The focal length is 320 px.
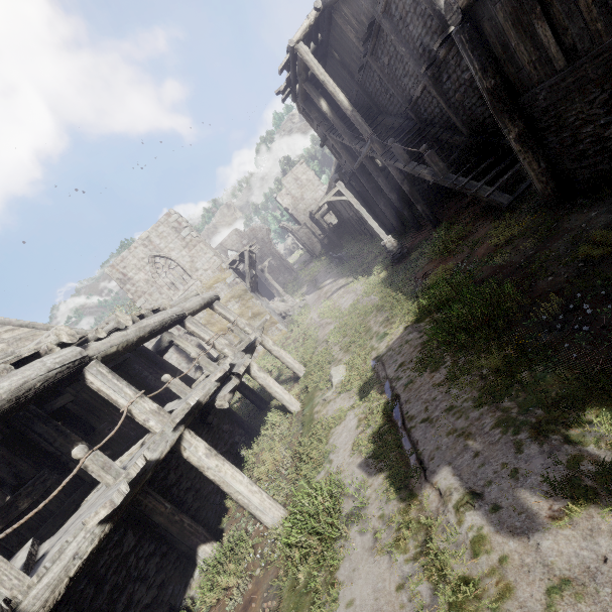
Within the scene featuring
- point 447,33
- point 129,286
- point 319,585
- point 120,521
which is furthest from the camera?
point 129,286

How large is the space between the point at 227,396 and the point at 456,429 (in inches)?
215

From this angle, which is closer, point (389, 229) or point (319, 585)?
point (319, 585)

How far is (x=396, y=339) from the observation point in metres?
8.49

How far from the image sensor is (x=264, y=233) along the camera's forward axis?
45574 millimetres

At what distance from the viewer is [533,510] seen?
9.64 ft

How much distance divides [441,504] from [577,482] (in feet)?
4.74

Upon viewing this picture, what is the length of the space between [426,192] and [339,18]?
372 inches

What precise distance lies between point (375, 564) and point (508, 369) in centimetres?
308

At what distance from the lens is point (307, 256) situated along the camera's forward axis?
176ft

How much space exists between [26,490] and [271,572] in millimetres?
4460

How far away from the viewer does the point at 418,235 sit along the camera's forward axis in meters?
16.9

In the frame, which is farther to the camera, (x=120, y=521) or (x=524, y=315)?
(x=120, y=521)

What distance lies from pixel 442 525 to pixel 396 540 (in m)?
0.55

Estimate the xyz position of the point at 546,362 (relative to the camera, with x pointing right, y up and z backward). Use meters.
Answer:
(3.25, -0.76, -4.31)

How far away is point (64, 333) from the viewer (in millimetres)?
6000

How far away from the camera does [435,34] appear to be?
10.5 m

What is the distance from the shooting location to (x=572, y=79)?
5.63 m

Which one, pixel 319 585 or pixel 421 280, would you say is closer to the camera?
pixel 319 585

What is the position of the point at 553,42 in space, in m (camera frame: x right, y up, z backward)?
(4.24, 4.52, -5.46)

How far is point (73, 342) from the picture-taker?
19.7ft

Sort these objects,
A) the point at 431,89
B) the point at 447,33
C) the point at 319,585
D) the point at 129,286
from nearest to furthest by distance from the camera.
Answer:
1. the point at 319,585
2. the point at 447,33
3. the point at 431,89
4. the point at 129,286

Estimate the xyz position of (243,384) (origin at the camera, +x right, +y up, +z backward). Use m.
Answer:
(-2.61, -3.29, -13.54)
